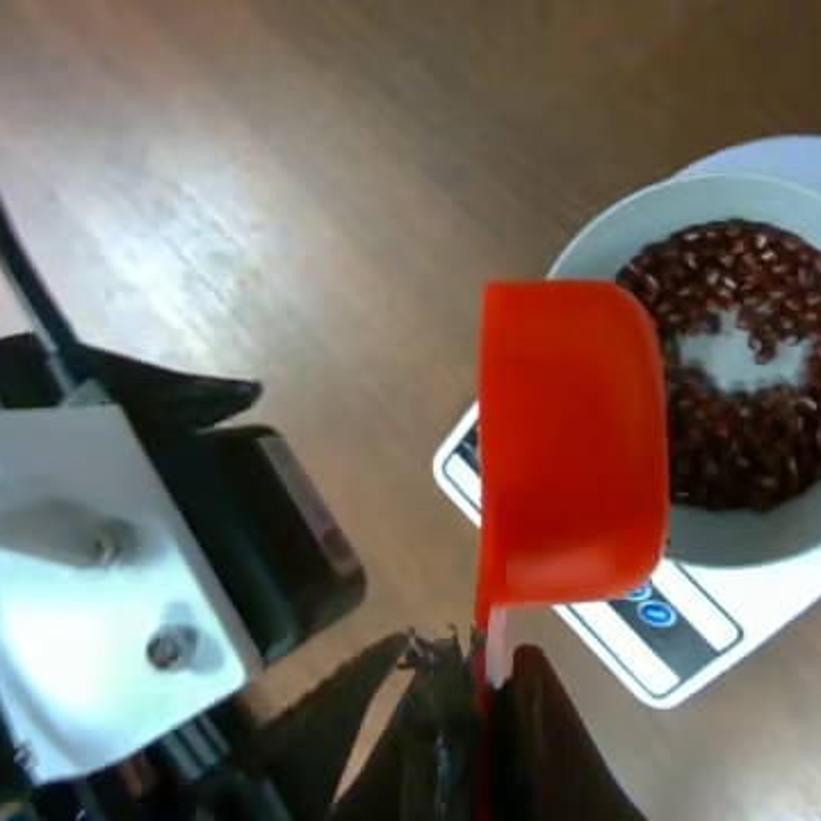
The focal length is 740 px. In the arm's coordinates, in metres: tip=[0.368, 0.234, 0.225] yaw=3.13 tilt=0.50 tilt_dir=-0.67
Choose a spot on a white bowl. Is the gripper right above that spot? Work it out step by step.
White bowl: at (737, 537)
Going straight down, the gripper lands at: (707, 449)
Gap right in the picture ≈ 0.013 m
Gap up in the picture ≈ -0.025 m
Picture right, in the arm's axes = (cos(yaw), sin(yaw)) = (cos(3.13), sin(3.13)) = (-1.000, 0.012)
Picture up, in the arm's axes = (-sin(yaw), cos(yaw)) = (-0.012, -1.000)
Move = gap right * picture right + gap up * picture up = 0.013 * (-1.000, 0.012) + (-0.025) * (-0.012, -1.000) = (-0.013, 0.025) m
New position = tip + move = (0.368, 0.234) + (-0.013, 0.025) = (0.355, 0.259) m
Length of the move = sqrt((-0.013)^2 + 0.025^2) = 0.028 m
Lined up (within 0.02 m)? 0.028 >= 0.02, so no
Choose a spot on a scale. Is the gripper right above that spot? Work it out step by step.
Scale: at (671, 635)
Going straight down, the gripper lands at: (707, 449)
Gap right in the picture ≈ -0.016 m
Gap up in the picture ≈ -0.085 m
Picture right, in the arm's axes = (cos(yaw), sin(yaw)) = (cos(3.13), sin(3.13)) = (-1.000, 0.012)
Picture up, in the arm's axes = (-sin(yaw), cos(yaw)) = (-0.012, -1.000)
Move = gap right * picture right + gap up * picture up = -0.016 * (-1.000, 0.012) + (-0.085) * (-0.012, -1.000) = (0.017, 0.085) m
New position = tip + move = (0.368, 0.234) + (0.017, 0.085) = (0.385, 0.319) m
Length of the move = sqrt(0.017^2 + 0.085^2) = 0.087 m
Lined up (within 0.02 m)? 0.087 >= 0.02, so no
